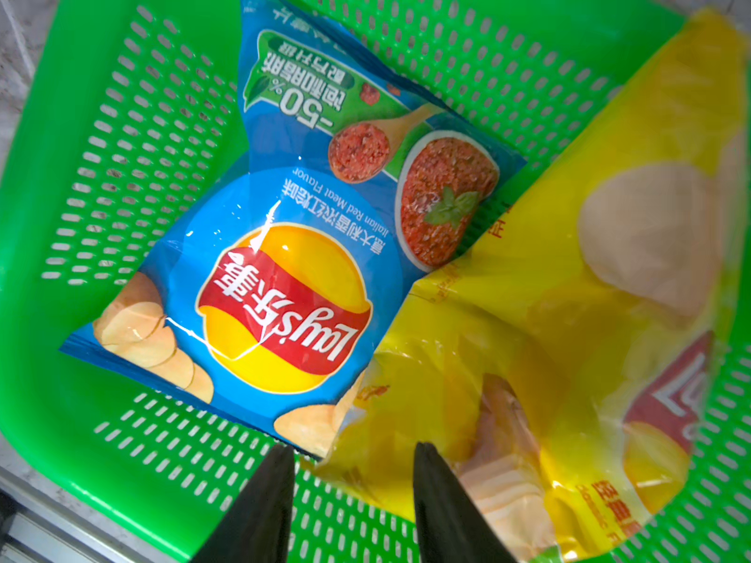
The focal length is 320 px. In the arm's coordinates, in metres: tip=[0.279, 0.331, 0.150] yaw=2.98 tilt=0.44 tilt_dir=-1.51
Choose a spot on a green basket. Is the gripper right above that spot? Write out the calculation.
Green basket: pixel (27, 303)
Spot straight below the gripper: (360, 428)
Gap right in the image ≈ -0.158 m
Gap up in the image ≈ 0.037 m
Image right, in the arm's axes = (cos(yaw), sin(yaw)) = (cos(2.98), sin(2.98)) = (-0.987, 0.161)
Image up, in the arm's axes = (-sin(yaw), cos(yaw)) = (-0.161, -0.987)
Move = gap right · image right + gap up · image up = -0.158 · (-0.987, 0.161) + 0.037 · (-0.161, -0.987) = (0.150, -0.062) m
Target = tip + move = (0.279, 0.331) + (0.150, -0.062) = (0.429, 0.269) m
Length of the move = √(0.150² + (-0.062)²) = 0.162 m
Lined up (within 0.02 m)? 0.162 ≥ 0.02, so no
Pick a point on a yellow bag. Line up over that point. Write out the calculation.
Yellow bag: pixel (569, 316)
Spot straight below the gripper: (360, 428)
Gap right in the image ≈ 0.077 m
Gap up in the image ≈ 0.038 m
Image right, in the arm's axes = (cos(yaw), sin(yaw)) = (cos(2.98), sin(2.98)) = (-0.987, 0.161)
Image up, in the arm's axes = (-sin(yaw), cos(yaw)) = (-0.161, -0.987)
Move = gap right · image right + gap up · image up = 0.077 · (-0.987, 0.161) + 0.038 · (-0.161, -0.987) = (-0.082, -0.025) m
Target = tip + move = (0.279, 0.331) + (-0.082, -0.025) = (0.197, 0.306) m
Length of the move = √((-0.082)² + (-0.025)²) = 0.086 m
Already lined up (within 0.02 m)? 0.086 ≥ 0.02, so no
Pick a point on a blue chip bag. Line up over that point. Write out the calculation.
Blue chip bag: pixel (280, 273)
Spot straight below the gripper: (360, 428)
Gap right in the image ≈ -0.038 m
Gap up in the image ≈ 0.051 m
Image right, in the arm's axes = (cos(yaw), sin(yaw)) = (cos(2.98), sin(2.98)) = (-0.987, 0.161)
Image up, in the arm's axes = (-sin(yaw), cos(yaw)) = (-0.161, -0.987)
Move = gap right · image right + gap up · image up = -0.038 · (-0.987, 0.161) + 0.051 · (-0.161, -0.987) = (0.029, -0.056) m
Target = tip + move = (0.279, 0.331) + (0.029, -0.056) = (0.308, 0.275) m
Length of the move = √(0.029² + (-0.056)²) = 0.063 m
Already lined up (within 0.02 m)? 0.063 ≥ 0.02, so no
